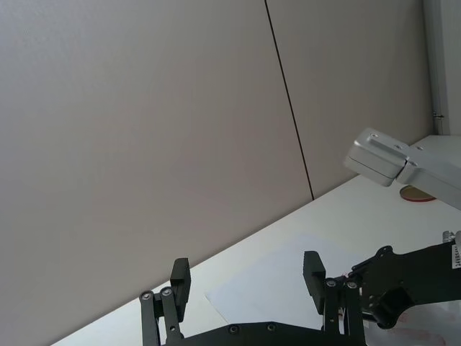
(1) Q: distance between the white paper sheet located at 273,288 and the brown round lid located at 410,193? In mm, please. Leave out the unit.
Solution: 309
